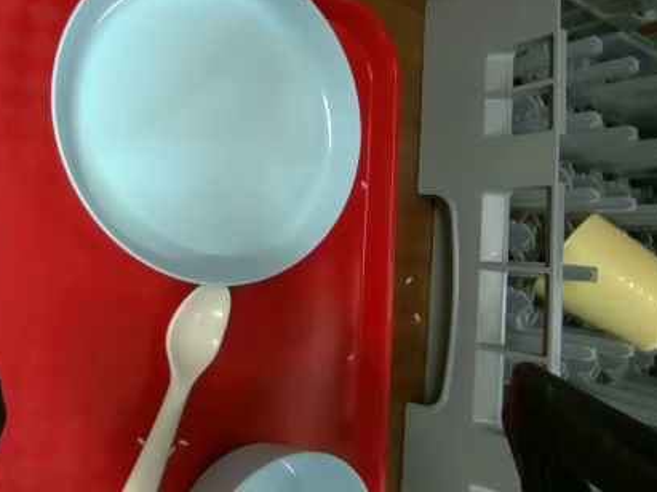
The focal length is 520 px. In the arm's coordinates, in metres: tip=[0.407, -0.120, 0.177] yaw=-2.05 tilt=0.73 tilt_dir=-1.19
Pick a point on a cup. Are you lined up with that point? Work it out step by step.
Cup: at (643, 299)
Where the gripper would land if it went straight down: (65, 296)
Error right in the image ≈ 0.347 m
Error up in the image ≈ -0.009 m
Image right, in the arm's axes = (cos(yaw), sin(yaw)) = (cos(-2.05), sin(-2.05)) = (-0.461, -0.887)
Image up, in the arm's axes = (-sin(yaw), cos(yaw)) = (0.887, -0.461)
Move = error right × image right + error up × image up = 0.347 × (-0.461, -0.887) + (-0.009) × (0.887, -0.461) = (-0.168, -0.304) m
Target = tip + move = (0.407, -0.120) + (-0.168, -0.304) = (0.239, -0.424) m
Distance to move = √((-0.168)² + (-0.304)²) = 0.347 m
Lined up (within 0.02 m)? 0.347 ≥ 0.02, so no
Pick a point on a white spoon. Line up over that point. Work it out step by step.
White spoon: at (199, 323)
Where the gripper would land if it went straight down: (65, 296)
Error right in the image ≈ 0.067 m
Error up in the image ≈ -0.017 m
Image right, in the arm's axes = (cos(yaw), sin(yaw)) = (cos(-2.05), sin(-2.05)) = (-0.461, -0.887)
Image up, in the arm's axes = (-sin(yaw), cos(yaw)) = (0.887, -0.461)
Move = error right × image right + error up × image up = 0.067 × (-0.461, -0.887) + (-0.017) × (0.887, -0.461) = (-0.046, -0.052) m
Target = tip + move = (0.407, -0.120) + (-0.046, -0.052) = (0.361, -0.172) m
Distance to move = √((-0.046)² + (-0.052)²) = 0.069 m
Lined up before the move (within 0.02 m)? 0.069 ≥ 0.02, so no
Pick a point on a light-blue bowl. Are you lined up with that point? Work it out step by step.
Light-blue bowl: at (205, 109)
Where the gripper would land if it went straight down: (65, 296)
Error right in the image ≈ 0.072 m
Error up in the image ≈ 0.103 m
Image right, in the arm's axes = (cos(yaw), sin(yaw)) = (cos(-2.05), sin(-2.05)) = (-0.461, -0.887)
Image up, in the arm's axes = (-sin(yaw), cos(yaw)) = (0.887, -0.461)
Move = error right × image right + error up × image up = 0.072 × (-0.461, -0.887) + 0.103 × (0.887, -0.461) = (0.058, -0.111) m
Target = tip + move = (0.407, -0.120) + (0.058, -0.111) = (0.465, -0.231) m
Distance to move = √(0.058² + (-0.111)²) = 0.125 m
Lined up (within 0.02 m)? 0.125 ≥ 0.02, so no
